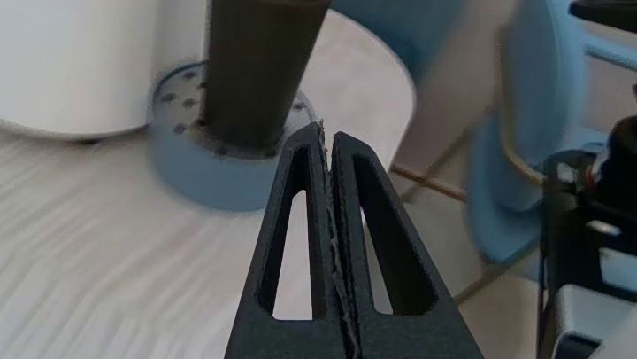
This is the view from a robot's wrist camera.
> is pixel column 19, row 152 nearer to camera compared to pixel column 433, row 184
(yes/no)
Yes.
> How far does the camera sit from pixel column 234, row 18?
~32.8cm.
> Between pixel column 78, row 175 and pixel column 482, row 0, what's closest to the camera?
Pixel column 78, row 175.
